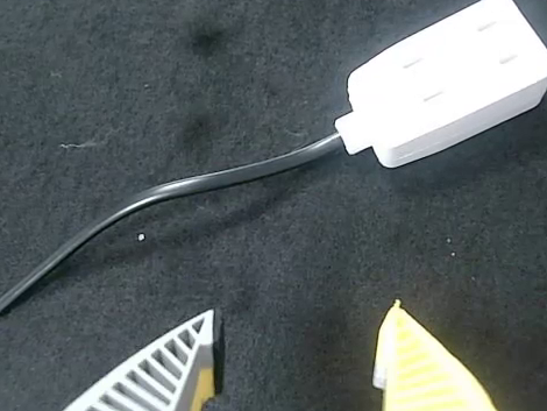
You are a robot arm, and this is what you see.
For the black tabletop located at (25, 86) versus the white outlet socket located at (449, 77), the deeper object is the black tabletop.
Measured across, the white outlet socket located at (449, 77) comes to 3 cm.
